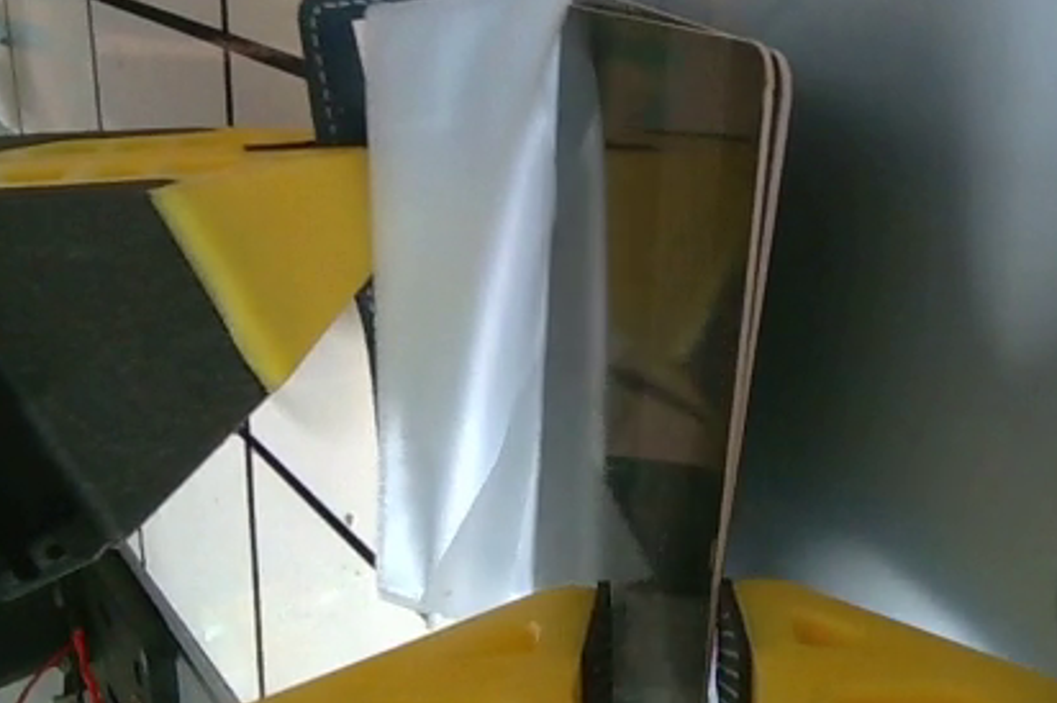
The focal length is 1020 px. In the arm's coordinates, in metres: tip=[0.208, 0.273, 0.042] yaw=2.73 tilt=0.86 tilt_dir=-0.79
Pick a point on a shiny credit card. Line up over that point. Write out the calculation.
Shiny credit card: at (673, 404)
Where the gripper would land: (700, 618)
Error right in the image ≈ -0.009 m
Error up in the image ≈ 0.018 m
Image right, in the arm's axes = (cos(yaw), sin(yaw)) = (cos(2.73), sin(2.73)) = (-0.916, 0.400)
Image up, in the arm's axes = (-sin(yaw), cos(yaw)) = (-0.400, -0.916)
Move = error right × image right + error up × image up = -0.009 × (-0.916, 0.400) + 0.018 × (-0.400, -0.916) = (0.001, -0.020) m
Goal = tip + move = (0.208, 0.273) + (0.001, -0.020) = (0.209, 0.253) m
Distance to move = √(0.001² + (-0.020)²) = 0.02002 m
Lined up before moving (within 0.02 m)? 0.02002 ≥ 0.02, so no
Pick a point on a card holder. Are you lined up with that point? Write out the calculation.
Card holder: at (1030, 201)
Where the gripper would land: (700, 618)
Error right in the image ≈ 0.017 m
Error up in the image ≈ 0.039 m
Image right, in the arm's axes = (cos(yaw), sin(yaw)) = (cos(2.73), sin(2.73)) = (-0.916, 0.400)
Image up, in the arm's axes = (-sin(yaw), cos(yaw)) = (-0.400, -0.916)
Move = error right × image right + error up × image up = 0.017 × (-0.916, 0.400) + 0.039 × (-0.400, -0.916) = (-0.031, -0.029) m
Goal = tip + move = (0.208, 0.273) + (-0.031, -0.029) = (0.177, 0.244) m
Distance to move = √((-0.031)² + (-0.029)²) = 0.042 m
Lined up (within 0.02 m)? 0.042 ≥ 0.02, so no
